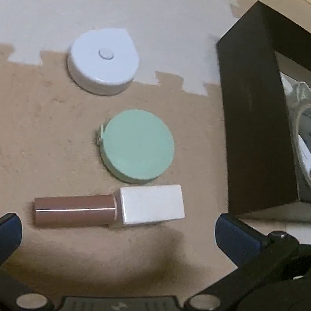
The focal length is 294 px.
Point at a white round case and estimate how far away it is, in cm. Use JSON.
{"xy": [102, 66], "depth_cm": 20.3}
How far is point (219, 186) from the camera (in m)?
0.222
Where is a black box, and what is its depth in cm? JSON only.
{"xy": [249, 113], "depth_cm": 21.3}
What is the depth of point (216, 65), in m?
0.268
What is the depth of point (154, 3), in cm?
27.1
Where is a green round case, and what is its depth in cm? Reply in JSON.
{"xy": [137, 147], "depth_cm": 19.3}
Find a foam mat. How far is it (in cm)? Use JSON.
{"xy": [25, 136], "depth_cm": 18.5}
